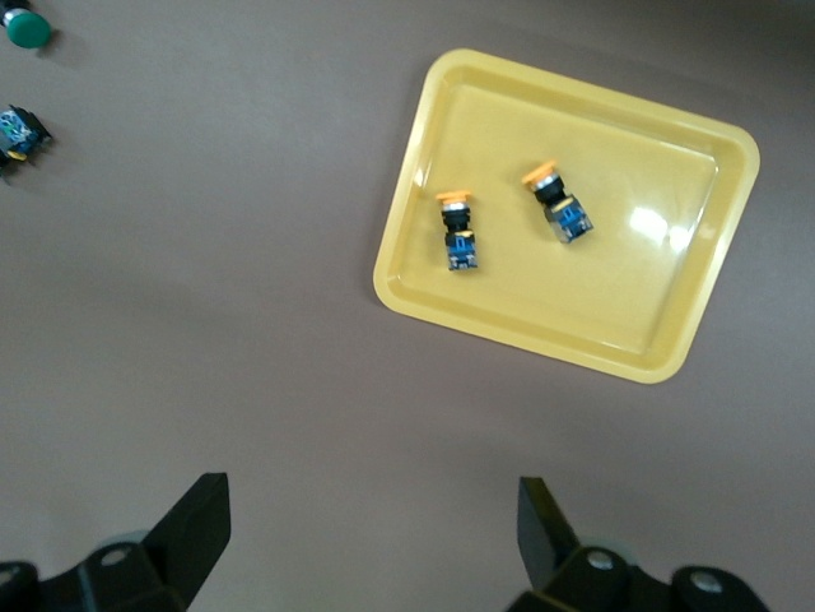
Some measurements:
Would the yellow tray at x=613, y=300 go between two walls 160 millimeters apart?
No.

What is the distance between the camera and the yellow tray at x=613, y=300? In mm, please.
524 millimeters.

